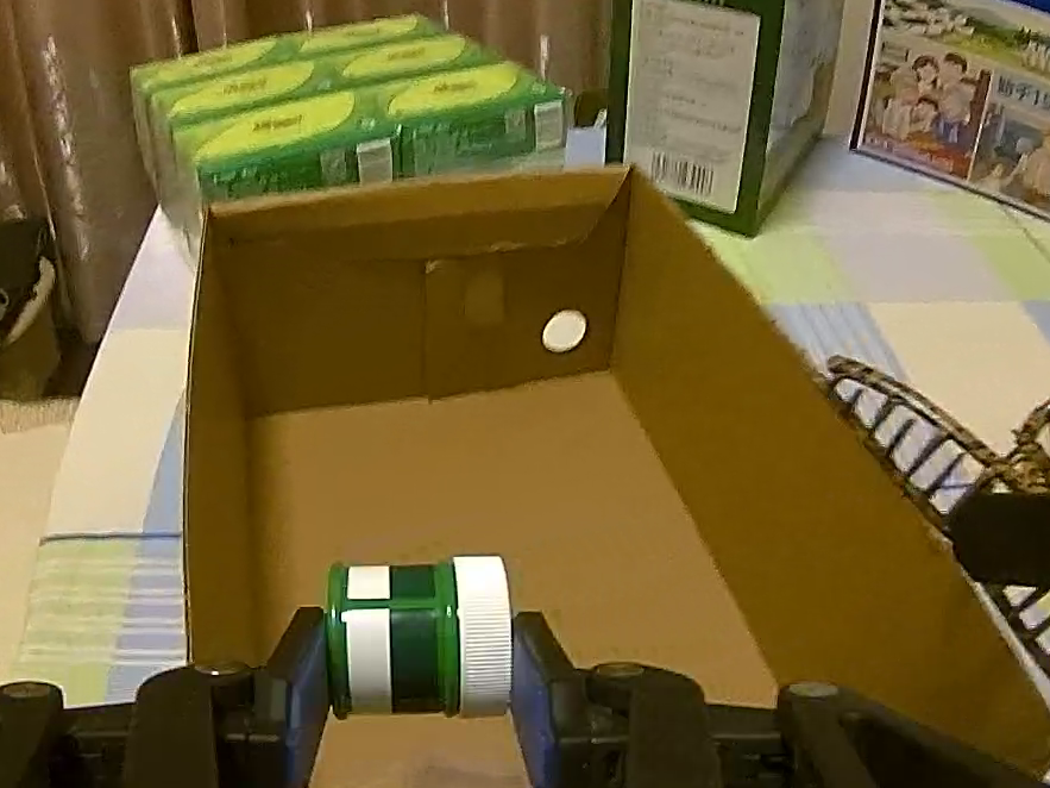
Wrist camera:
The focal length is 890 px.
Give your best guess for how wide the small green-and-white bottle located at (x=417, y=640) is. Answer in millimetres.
29 mm
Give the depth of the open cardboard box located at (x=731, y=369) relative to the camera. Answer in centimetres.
35.1 cm
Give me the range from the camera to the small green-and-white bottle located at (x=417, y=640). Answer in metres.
0.134 m
